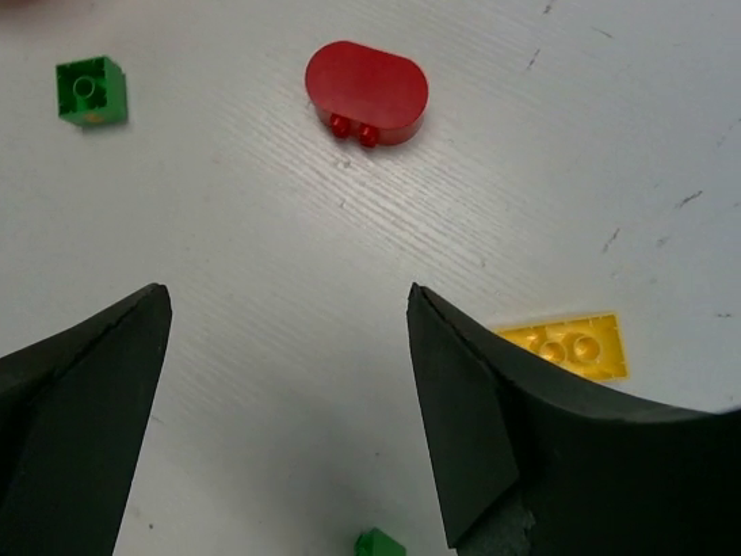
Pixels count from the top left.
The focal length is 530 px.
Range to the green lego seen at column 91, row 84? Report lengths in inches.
12.0 in
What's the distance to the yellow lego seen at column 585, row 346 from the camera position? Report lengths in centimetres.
25.1 cm
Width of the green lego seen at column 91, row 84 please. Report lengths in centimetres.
3.7 cm
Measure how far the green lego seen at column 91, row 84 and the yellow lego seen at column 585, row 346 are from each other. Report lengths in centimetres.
29.8 cm
